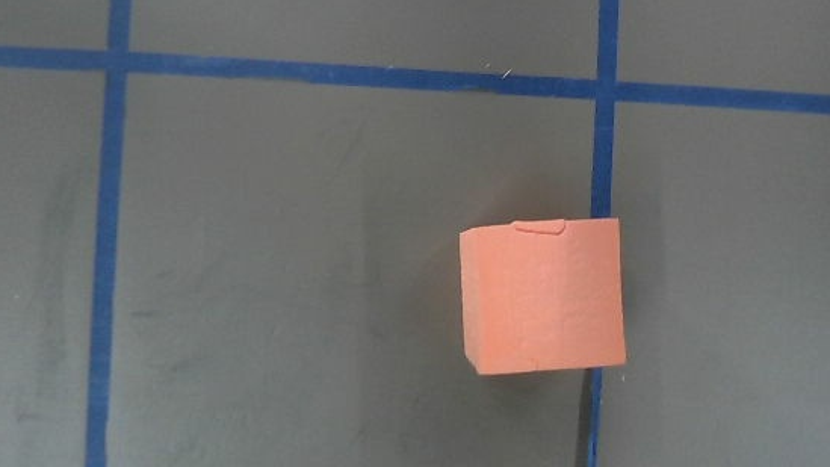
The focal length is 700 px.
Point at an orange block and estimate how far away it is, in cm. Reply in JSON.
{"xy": [541, 280], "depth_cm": 28.3}
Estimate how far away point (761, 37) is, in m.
0.348
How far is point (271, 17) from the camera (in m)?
0.332
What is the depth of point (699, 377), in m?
0.348
